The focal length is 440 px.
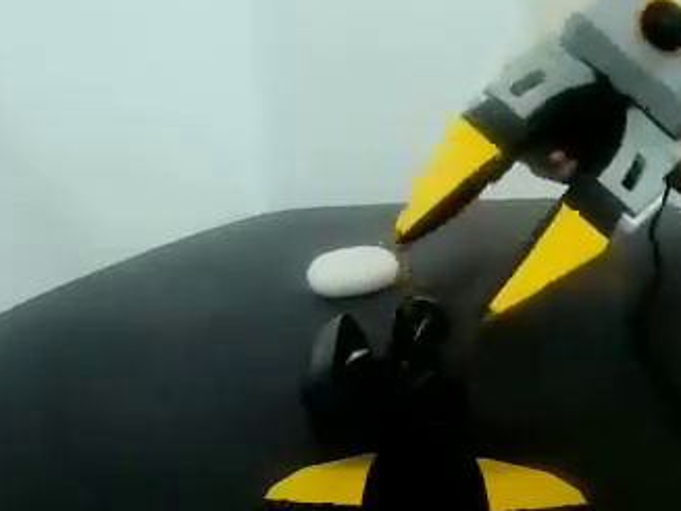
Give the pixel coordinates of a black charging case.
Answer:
(382, 368)

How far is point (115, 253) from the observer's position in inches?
22.92

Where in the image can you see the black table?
(59, 414)

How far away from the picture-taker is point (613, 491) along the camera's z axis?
0.315 ft

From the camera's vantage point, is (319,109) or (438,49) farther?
(319,109)

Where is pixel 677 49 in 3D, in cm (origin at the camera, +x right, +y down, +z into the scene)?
(13.2, -8.6, 12.5)

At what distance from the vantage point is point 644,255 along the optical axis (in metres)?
0.281

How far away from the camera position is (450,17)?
58.4 cm

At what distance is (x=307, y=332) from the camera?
0.253m

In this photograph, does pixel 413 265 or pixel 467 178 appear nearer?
pixel 467 178

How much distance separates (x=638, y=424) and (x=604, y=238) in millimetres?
68

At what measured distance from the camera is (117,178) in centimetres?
57.6

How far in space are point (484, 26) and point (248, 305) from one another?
1.716 ft

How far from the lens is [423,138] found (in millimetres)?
667

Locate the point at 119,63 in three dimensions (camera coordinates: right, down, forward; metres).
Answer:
(-0.338, -0.274, 0.549)

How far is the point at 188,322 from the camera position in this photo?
30.1cm

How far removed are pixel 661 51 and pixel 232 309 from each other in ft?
0.988

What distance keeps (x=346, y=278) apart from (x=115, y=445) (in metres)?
0.181

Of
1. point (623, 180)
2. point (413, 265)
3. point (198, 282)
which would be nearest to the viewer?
point (623, 180)
